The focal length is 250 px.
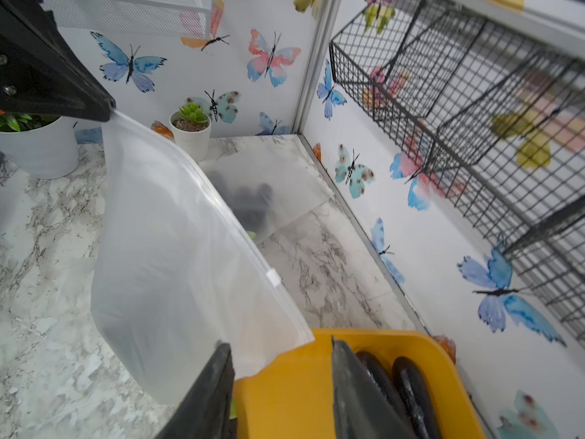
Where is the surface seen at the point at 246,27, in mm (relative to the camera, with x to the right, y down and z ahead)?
(-110, -425, 575)

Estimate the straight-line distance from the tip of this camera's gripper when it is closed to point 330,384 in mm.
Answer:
345

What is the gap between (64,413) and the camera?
0.283 meters

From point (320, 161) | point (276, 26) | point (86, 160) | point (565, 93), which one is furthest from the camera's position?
point (320, 161)

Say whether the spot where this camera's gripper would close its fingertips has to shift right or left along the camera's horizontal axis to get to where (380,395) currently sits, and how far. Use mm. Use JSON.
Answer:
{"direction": "right", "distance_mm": 31}

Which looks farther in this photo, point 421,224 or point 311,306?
point 421,224

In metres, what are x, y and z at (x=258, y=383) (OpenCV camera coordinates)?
(-0.050, 0.222, 0.354)

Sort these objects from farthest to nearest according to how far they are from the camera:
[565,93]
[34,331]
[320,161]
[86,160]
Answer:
[320,161], [86,160], [34,331], [565,93]

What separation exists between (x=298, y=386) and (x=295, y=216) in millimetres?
311

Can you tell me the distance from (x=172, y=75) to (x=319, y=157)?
17.20 inches

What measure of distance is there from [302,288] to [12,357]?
42.4 centimetres

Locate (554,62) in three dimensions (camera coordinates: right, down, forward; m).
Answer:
(0.285, -0.160, 0.287)

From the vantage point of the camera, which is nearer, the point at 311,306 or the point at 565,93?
the point at 565,93

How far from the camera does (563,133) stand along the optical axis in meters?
0.292

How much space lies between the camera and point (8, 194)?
1.393ft

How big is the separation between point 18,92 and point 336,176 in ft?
2.023

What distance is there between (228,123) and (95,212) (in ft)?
1.382

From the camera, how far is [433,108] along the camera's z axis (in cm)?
40.8

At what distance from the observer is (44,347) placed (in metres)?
0.313

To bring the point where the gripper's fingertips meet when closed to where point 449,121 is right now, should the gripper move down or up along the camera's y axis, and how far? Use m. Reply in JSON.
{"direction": "up", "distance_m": 0.185}

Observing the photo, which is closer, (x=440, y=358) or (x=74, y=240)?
(x=440, y=358)

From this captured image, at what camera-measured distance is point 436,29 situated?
0.386 metres

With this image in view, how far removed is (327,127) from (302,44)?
0.681 ft

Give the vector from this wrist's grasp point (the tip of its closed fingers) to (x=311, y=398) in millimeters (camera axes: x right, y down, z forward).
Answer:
(32, 193, 267)

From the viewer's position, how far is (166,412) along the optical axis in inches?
12.21

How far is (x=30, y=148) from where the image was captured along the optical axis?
1.305 feet

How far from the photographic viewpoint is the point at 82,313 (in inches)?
13.66
